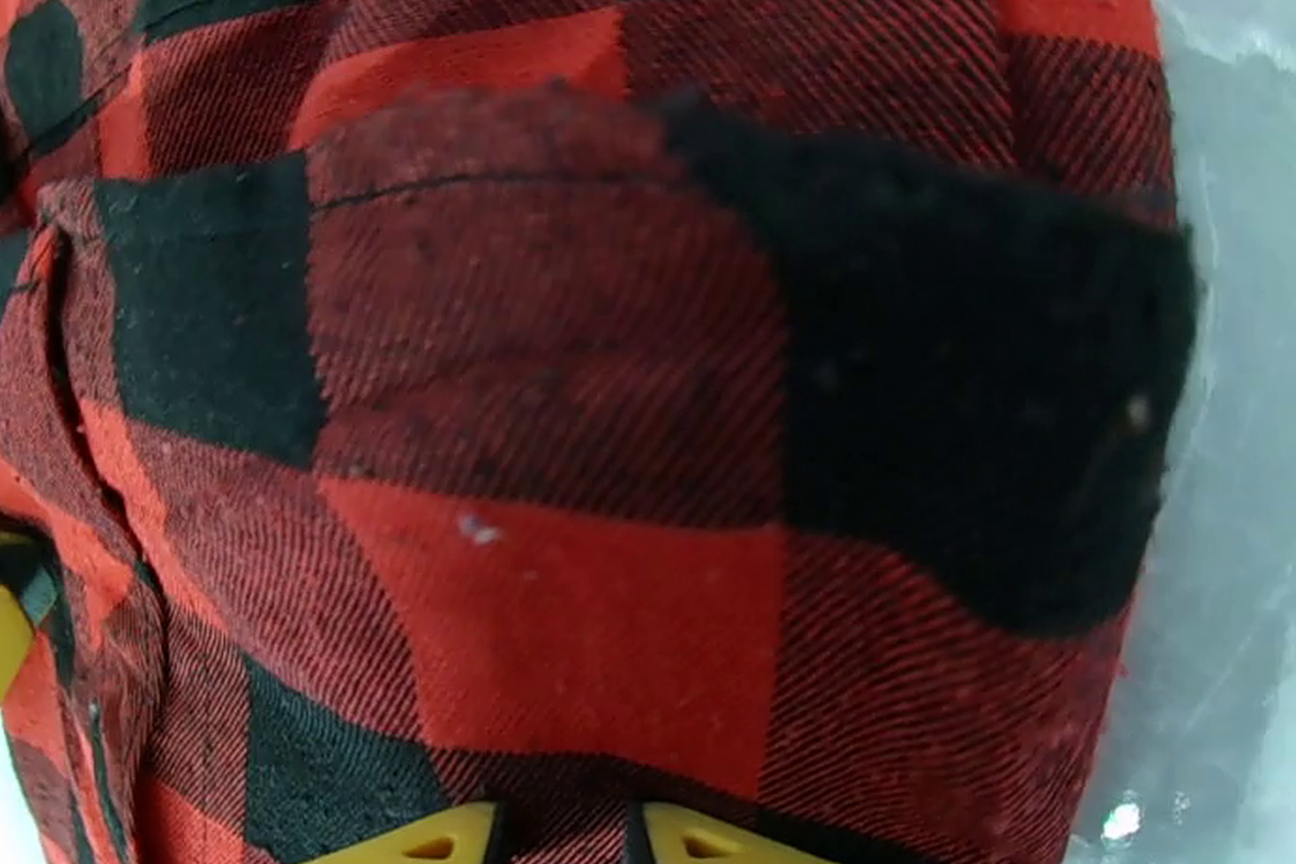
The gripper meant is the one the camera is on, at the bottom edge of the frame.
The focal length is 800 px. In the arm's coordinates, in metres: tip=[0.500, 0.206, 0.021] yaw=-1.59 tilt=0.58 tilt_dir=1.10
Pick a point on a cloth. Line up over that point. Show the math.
Cloth: at (562, 340)
Spot straight below the gripper: (585, 831)
Offset right in the picture ≈ 0.000 m
Offset up in the picture ≈ 0.060 m
Picture right, in the arm's axes = (cos(yaw), sin(yaw)) = (cos(-1.59), sin(-1.59)) = (-0.019, -1.000)
Picture up, in the arm's axes = (-sin(yaw), cos(yaw)) = (1.000, -0.019)
Move = offset right × picture right + offset up × picture up = 0.000 × (-0.019, -1.000) + 0.060 × (1.000, -0.019) = (0.060, -0.001) m
New position = tip + move = (0.500, 0.206) + (0.060, -0.001) = (0.560, 0.205) m
Distance to move = √(0.060² + (-0.001)²) = 0.060 m
Lined up to begin with (within 0.02 m)? 0.060 ≥ 0.02, so no
